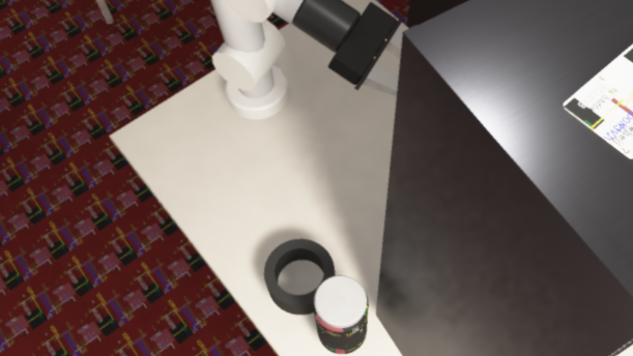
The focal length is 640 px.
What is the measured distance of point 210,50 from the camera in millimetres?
2461

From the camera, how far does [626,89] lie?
16.02 inches

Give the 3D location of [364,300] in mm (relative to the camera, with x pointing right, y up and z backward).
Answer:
(63, -163, -853)

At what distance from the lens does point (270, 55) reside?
3.574 feet

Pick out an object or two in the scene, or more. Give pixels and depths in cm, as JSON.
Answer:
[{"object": "jar", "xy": [341, 314], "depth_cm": 84.6}]

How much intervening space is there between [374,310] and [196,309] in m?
1.082

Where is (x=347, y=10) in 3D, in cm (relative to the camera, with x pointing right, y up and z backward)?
(4.2, 22.5, -87.1)

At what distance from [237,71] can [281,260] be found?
324mm

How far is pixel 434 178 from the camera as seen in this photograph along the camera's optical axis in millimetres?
513

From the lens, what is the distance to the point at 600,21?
0.436 m

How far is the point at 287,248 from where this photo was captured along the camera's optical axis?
1.005 metres

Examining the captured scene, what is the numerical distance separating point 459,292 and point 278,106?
66.1 cm

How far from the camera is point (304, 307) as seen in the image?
970 mm

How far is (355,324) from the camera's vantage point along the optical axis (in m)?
0.855
